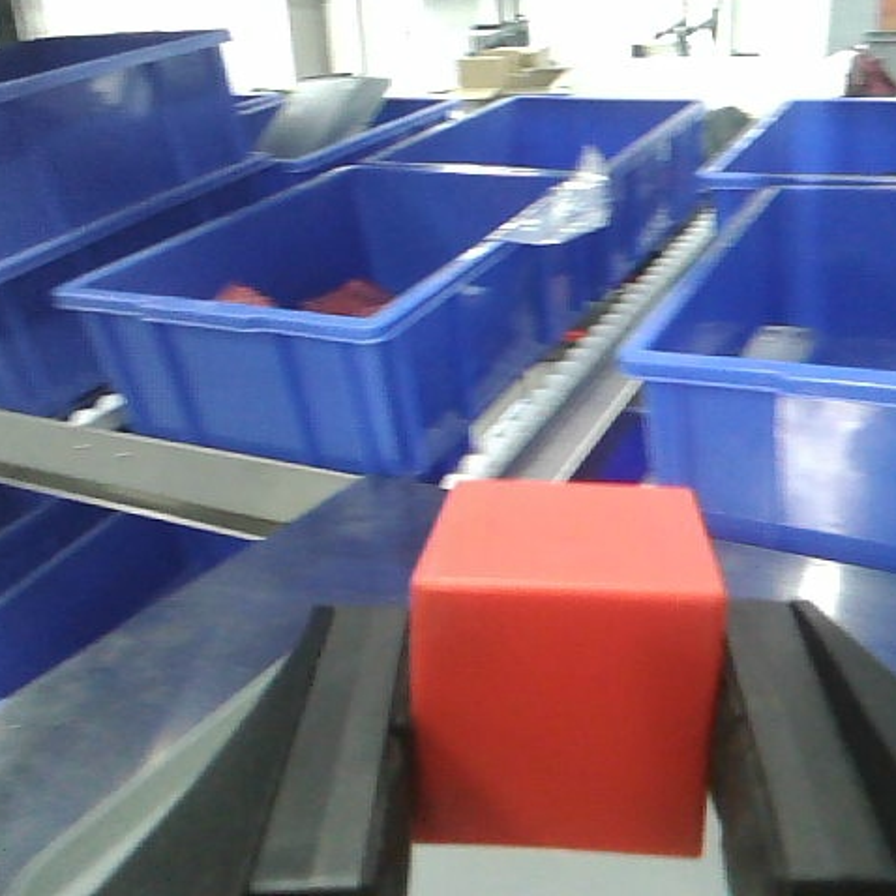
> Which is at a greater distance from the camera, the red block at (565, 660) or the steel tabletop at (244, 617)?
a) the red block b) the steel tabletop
b
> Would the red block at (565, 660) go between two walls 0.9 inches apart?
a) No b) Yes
a
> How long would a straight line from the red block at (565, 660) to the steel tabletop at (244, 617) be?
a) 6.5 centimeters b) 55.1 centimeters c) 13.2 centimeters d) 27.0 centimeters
b
